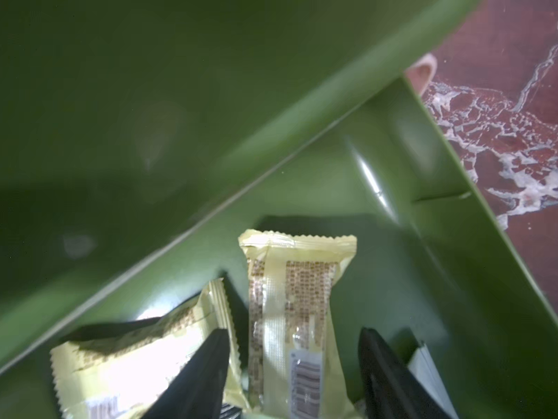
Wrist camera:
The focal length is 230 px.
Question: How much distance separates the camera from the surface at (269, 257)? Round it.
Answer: 11 centimeters

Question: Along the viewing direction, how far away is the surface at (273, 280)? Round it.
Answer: 10 centimeters

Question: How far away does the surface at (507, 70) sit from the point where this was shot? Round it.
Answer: 20 centimeters

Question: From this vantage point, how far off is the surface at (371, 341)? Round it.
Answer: 8 centimeters

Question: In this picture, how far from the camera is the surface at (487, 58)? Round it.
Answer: 20 centimeters

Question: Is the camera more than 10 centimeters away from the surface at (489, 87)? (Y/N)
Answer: Y

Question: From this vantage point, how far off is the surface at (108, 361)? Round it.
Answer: 11 centimeters

